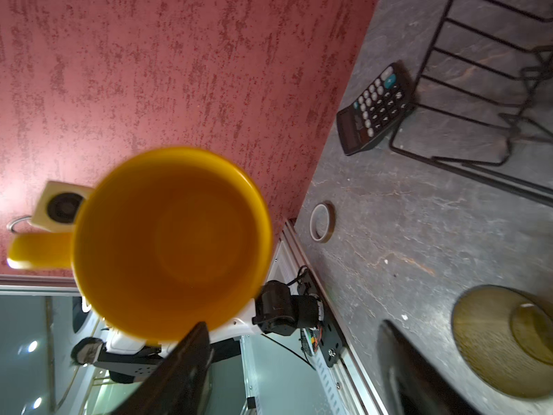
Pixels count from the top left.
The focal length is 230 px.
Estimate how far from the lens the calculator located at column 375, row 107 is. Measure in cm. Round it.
Around 43 cm
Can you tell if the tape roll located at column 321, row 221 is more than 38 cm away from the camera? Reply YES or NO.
YES
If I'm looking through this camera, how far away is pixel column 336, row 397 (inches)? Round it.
Around 17 in
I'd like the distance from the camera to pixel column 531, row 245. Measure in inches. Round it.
Around 9 in
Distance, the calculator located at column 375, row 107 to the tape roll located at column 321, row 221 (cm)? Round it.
Around 27 cm
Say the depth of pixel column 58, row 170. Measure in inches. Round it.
Around 22 in
